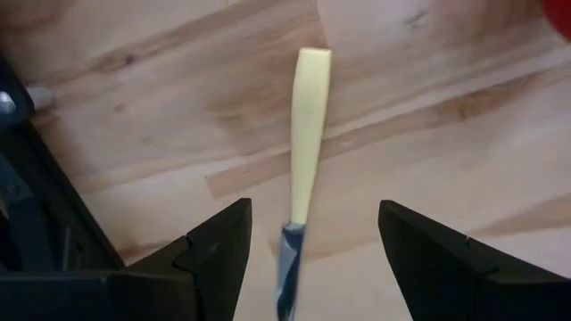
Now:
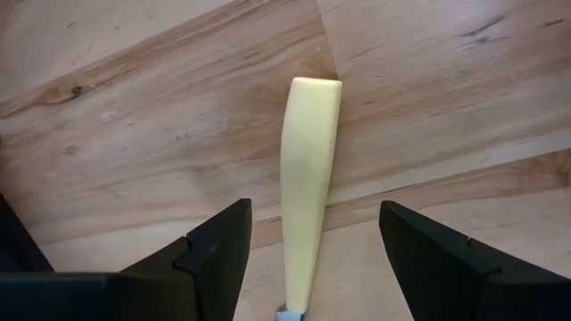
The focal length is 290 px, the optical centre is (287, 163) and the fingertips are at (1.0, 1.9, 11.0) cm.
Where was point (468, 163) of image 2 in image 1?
[409, 106]
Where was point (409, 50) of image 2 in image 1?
[372, 31]
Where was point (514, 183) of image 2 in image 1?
[435, 118]
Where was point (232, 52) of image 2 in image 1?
[255, 30]
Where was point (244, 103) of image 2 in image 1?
[263, 69]
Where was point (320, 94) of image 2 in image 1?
[319, 58]
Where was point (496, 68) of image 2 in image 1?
[423, 44]
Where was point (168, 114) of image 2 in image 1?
[205, 77]
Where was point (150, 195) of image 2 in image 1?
[185, 142]
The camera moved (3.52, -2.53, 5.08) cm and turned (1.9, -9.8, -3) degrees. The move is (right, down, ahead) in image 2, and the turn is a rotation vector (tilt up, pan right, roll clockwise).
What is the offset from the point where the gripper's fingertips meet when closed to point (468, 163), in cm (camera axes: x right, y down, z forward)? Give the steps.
In image 1: (409, 106)
Lens distortion: small
With the camera's turn undone = (409, 106) rotated by (-1.9, 9.8, 3) degrees = (475, 119)
Parallax in y = 119 − 163 = -44 px
Pixels from centre = 119 − 163 = -44 px
Depth = (focal length × move down − pixels from centre × move ahead) / parallax = (290 × (-2.53) − (-44) × 5.08) / (-44) = (-733.7 − (-223.52)) / (-44) = -510.18 / (-44) = 11.6 cm
Right of the camera = (x − centre x) × depth / focal length = (468 − 287) × 11.6 / 290 = 7.2 cm
Down from the camera = (y − centre y) × depth / focal length = (163 − 163) × 11.6 / 290 = 0.0 cm
Offset = (right, down, depth) − fingertips = (7.2, 0.0, 11.6) − (1.0, 1.9, 11.0) = (6.2, -1.9, 0.6) cm
Would closing now pinch that exact spot? no
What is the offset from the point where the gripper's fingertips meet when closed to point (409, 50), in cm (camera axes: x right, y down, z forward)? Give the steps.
In image 1: (372, 31)
Lens distortion: small
With the camera's turn undone = (372, 31) rotated by (-1.9, 9.8, 3) degrees = (435, 40)
Parallax in x = 435 − 409 = 26 px
Pixels from centre = 435 − 287 = 148 px
Depth = (focal length × move right − pixels from centre × move ahead) / parallax = (290 × 3.52 − 148 × 5.08) / 26 = (1020.8 − 751.84) / 26 = 268.96 / 26 = 10.3 cm
Right of the camera = (x − centre x) × depth / focal length = (409 − 287) × 10.3 / 290 = 4.3 cm
Down from the camera = (y − centre y) × depth / focal length = (50 − 163) × 10.3 / 290 = -4.0 cm
Offset = (right, down, depth) − fingertips = (4.3, -4.0, 10.3) − (1.0, 1.9, 11.0) = (3.3, -5.9, -0.7) cm
Would closing now pinch that exact spot? no
